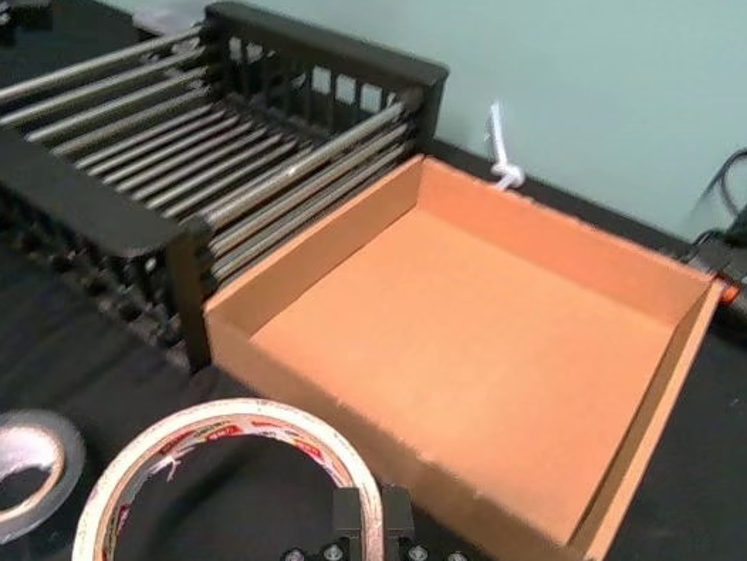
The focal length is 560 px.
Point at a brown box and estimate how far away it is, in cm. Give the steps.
Pixel: (497, 348)
Opposite edges: (323, 221), (650, 454)
Apparent span = √((650 - 323)² + (454 - 221)²) = 402 px
Actual span ≈ 20.2 cm
Depth = focal length · actual span / apparent span = 560 · 20.2 / 402 = 28.1 cm
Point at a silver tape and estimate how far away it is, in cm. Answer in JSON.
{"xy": [12, 443], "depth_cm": 23.8}
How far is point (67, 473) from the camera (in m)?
0.22
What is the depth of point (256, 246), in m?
0.29
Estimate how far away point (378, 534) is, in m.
0.17
